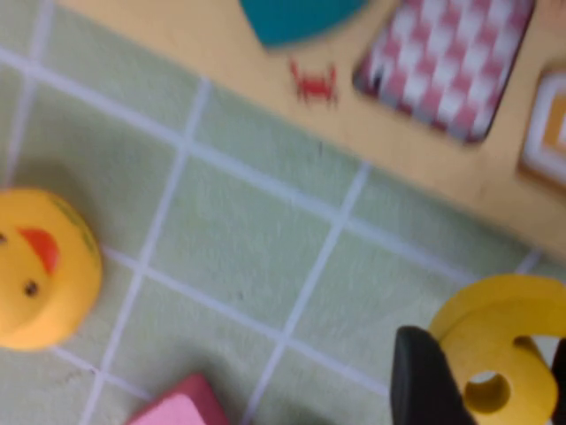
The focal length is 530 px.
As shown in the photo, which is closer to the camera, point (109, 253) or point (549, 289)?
point (549, 289)

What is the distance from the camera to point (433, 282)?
0.14m

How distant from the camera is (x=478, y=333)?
0.11 metres

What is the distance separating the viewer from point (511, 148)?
12.8 centimetres

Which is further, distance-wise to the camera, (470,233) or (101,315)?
(101,315)

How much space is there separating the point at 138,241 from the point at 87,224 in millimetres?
17

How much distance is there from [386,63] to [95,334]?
121mm

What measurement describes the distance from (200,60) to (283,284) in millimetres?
66

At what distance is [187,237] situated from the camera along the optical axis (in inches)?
6.19

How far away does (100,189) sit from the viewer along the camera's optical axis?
0.523 ft

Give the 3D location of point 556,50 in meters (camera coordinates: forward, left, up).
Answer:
(0.121, -0.063, 0.038)

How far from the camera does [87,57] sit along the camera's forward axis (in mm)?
150

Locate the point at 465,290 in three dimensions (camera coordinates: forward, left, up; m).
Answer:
(0.123, -0.043, -0.016)

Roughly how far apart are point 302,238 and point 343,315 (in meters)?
0.03

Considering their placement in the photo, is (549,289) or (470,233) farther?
(470,233)

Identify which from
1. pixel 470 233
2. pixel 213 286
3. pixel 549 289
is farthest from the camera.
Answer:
pixel 213 286

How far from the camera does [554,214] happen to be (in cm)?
13.0

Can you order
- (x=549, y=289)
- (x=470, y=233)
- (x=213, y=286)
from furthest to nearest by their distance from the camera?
(x=213, y=286)
(x=470, y=233)
(x=549, y=289)

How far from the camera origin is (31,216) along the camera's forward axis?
0.472 feet

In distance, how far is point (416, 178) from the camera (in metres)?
0.14

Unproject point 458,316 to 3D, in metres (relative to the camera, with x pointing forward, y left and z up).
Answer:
(0.116, -0.039, -0.021)

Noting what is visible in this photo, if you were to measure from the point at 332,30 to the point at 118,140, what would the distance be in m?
0.07

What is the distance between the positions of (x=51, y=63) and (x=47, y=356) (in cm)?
9.5
